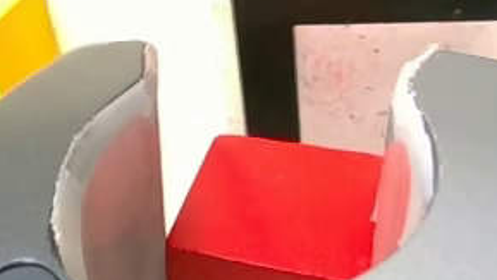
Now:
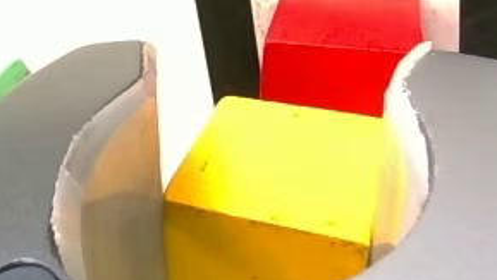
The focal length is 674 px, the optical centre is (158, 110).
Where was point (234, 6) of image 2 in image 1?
[277, 56]
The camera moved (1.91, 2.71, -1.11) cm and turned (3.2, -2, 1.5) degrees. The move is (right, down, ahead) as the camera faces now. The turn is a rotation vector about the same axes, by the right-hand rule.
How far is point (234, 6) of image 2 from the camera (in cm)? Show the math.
Match in image 1: (277, 56)
Lens distortion: small
Corrected for the turn = (277, 56) rotated by (-3.2, 2, -1.5) degrees = (300, 90)
Shift in y = 90 - 6 = 84 px
Pixels from centre = 90 - 110 = -20 px
Depth = (focal length * move down - pixels from centre * move ahead) / shift = (674 * 2.71 - (-20) * (-1.11)) / 84 = (1826.54 - 22.2) / 84 = 1804.34 / 84 = 21.5 cm
